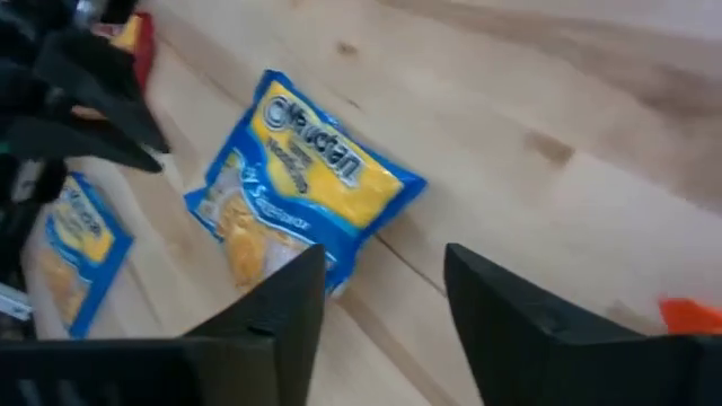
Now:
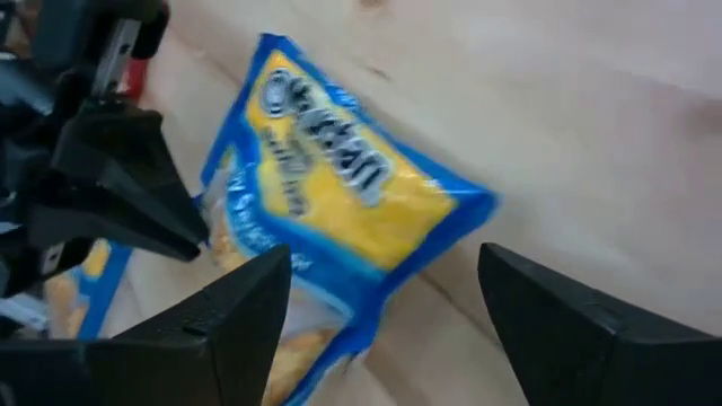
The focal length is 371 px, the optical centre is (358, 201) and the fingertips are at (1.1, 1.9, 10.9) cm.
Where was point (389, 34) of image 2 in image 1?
[360, 77]
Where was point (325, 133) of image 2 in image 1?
[319, 141]
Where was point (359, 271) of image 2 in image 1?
[342, 229]
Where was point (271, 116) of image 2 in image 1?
[273, 129]
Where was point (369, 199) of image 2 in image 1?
[350, 183]
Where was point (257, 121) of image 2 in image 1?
[262, 132]
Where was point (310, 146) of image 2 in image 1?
[308, 150]
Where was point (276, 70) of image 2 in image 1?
[277, 96]
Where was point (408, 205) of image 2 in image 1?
[375, 187]
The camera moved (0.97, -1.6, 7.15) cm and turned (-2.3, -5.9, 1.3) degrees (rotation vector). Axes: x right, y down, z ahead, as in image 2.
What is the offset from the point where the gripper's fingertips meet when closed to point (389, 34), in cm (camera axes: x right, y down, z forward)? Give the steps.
Same point in image 1: (360, 77)
Lens distortion: small
Without the rotation = (360, 77) rotated by (2.3, 5.9, -1.3) degrees = (396, 59)
Parallax in y = 59 - 34 = 25 px
Pixels from centre = 59 - 201 = -142 px
Depth = (focal length · move down - pixels from centre · move ahead) / parallax = (371 · (-1.6) - (-142) · 7.15) / 25 = (-593.6 - (-1015.3)) / 25 = 421.7 / 25 = 16.9 cm
Right of the camera = (x - centre x) · depth / focal length = (389 - 358) · 16.9 / 371 = 1.4 cm
Down from the camera = (y - centre y) · depth / focal length = (34 - 201) · 16.9 / 371 = -7.6 cm
Offset = (right, down, depth) - fingertips = (1.4, -7.6, 16.9) - (1.1, 1.9, 10.9) = (0.3, -9.5, 6.0) cm
Would closing now pinch that exact spot? no
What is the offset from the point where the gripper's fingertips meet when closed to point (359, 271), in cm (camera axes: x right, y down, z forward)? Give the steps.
Same point in image 1: (342, 229)
Lens distortion: small
Without the rotation = (342, 229) rotated by (2.3, 5.9, -1.3) degrees = (381, 214)
Parallax in y = 214 - 271 = -57 px
Pixels from centre = 214 - 201 = 13 px
Depth = (focal length · move down - pixels from centre · move ahead) / parallax = (371 · (-1.6) - 13 · 7.15) / (-57) = (-593.6 - 92.95) / (-57) = -686.55 / (-57) = 12.0 cm
Right of the camera = (x - centre x) · depth / focal length = (359 - 358) · 12.0 / 371 = 0.0 cm
Down from the camera = (y - centre y) · depth / focal length = (271 - 201) · 12.0 / 371 = 2.3 cm
Offset = (right, down, depth) - fingertips = (0.0, 2.3, 12.0) - (1.1, 1.9, 10.9) = (-1.1, 0.4, 1.1) cm
Would closing now pinch that exact spot? maybe
